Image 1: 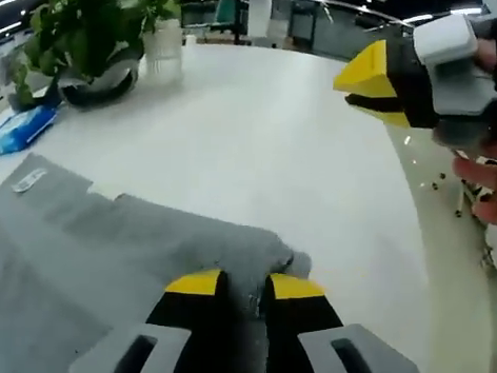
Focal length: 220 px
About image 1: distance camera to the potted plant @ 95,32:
219 millimeters
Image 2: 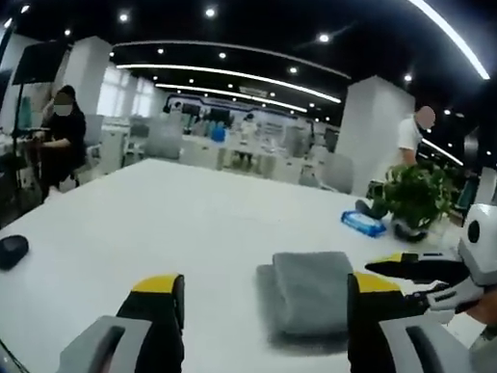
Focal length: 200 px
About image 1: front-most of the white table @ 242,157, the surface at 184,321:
The surface at 184,321
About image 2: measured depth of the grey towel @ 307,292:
261 millimeters
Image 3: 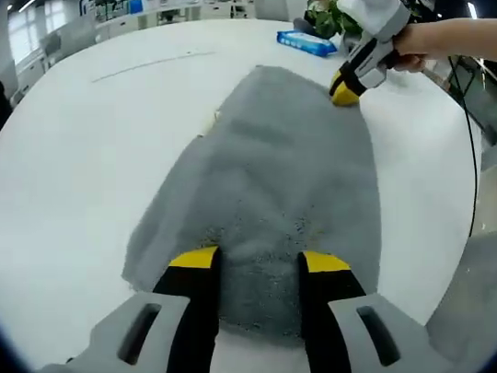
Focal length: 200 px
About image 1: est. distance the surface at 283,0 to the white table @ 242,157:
6519 millimeters
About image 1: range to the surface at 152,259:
123 millimeters
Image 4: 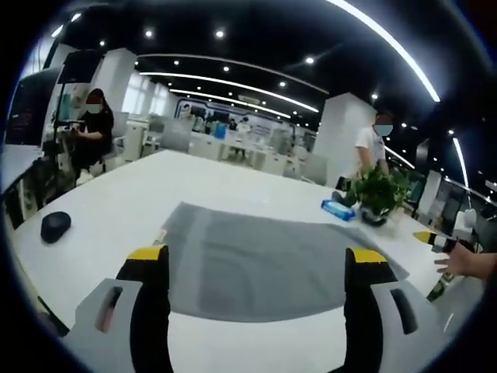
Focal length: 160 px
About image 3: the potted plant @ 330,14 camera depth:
381 millimeters
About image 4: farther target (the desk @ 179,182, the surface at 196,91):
The surface at 196,91
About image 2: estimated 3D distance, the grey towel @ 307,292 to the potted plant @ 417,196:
617 millimeters
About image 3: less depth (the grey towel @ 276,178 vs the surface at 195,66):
The grey towel @ 276,178
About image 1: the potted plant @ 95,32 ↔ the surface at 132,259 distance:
340 millimeters
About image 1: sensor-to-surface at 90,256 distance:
119 millimeters
